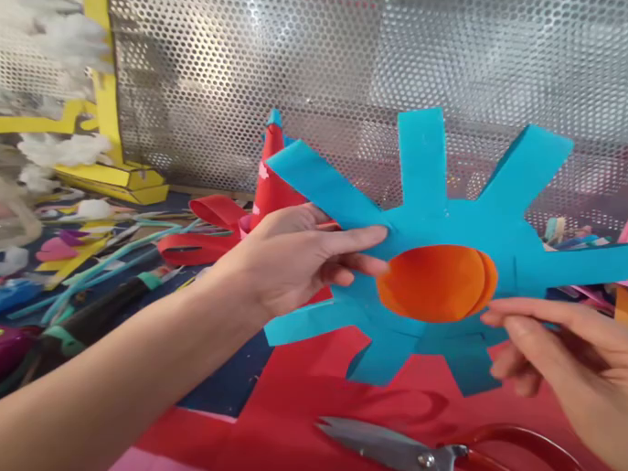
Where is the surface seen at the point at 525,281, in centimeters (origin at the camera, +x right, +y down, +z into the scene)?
(14.7, 4.3, 17.8)

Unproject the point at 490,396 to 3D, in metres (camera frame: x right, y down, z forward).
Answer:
(0.172, 0.208, 0.249)

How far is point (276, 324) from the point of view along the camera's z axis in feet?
0.803

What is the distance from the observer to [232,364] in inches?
11.65

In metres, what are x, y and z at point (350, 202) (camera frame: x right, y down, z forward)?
(0.026, -0.030, 0.199)

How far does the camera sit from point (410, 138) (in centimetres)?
18.7

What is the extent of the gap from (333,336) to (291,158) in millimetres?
249

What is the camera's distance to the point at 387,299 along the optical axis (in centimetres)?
24.2

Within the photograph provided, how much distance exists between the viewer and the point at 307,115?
1.629 ft

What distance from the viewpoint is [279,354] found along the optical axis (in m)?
0.299

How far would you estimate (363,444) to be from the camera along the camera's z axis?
0.702ft

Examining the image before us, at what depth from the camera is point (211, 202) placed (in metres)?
0.509

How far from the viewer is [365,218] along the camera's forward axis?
20.3 cm
